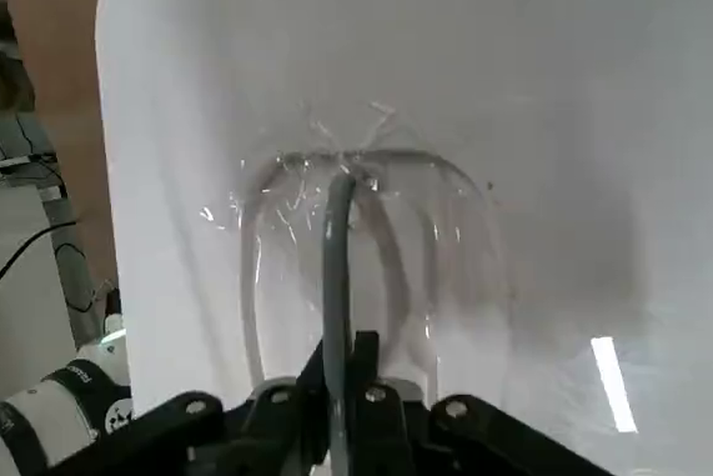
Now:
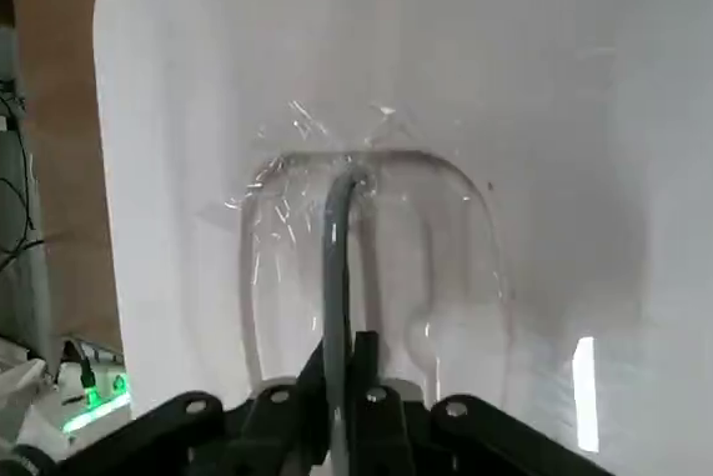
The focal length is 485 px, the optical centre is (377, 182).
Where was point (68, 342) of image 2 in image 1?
[108, 294]
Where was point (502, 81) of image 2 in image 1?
out of view
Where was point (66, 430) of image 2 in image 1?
[105, 345]
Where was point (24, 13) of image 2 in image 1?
[17, 12]
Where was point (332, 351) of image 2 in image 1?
on the gripper
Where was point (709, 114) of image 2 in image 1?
out of view
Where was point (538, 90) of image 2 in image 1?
out of view
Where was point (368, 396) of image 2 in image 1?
on the gripper
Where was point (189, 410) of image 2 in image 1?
on the gripper
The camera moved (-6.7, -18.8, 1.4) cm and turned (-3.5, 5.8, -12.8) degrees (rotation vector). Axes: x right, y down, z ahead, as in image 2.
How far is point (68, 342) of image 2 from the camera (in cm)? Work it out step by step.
Same point in image 1: (108, 294)
Lens distortion: small
Corrected for the turn = (108, 294) rotated by (3.5, -5.8, 12.8) degrees = (26, 199)
Disparity in y = 199 - 342 = -143 px
Pixels from centre = 199 - 182 = 17 px
Depth = (focal length × move down - pixels from centre × move ahead) / disparity = (485 × (-18.8) - 17 × 1.4) / (-143) = (-9118 - 23.8) / (-143) = -9141.8 / (-143) = 63.9 cm
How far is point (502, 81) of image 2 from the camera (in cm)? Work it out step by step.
Same point in image 1: out of view, so can't triangulate
Depth ≈ 15.5 cm
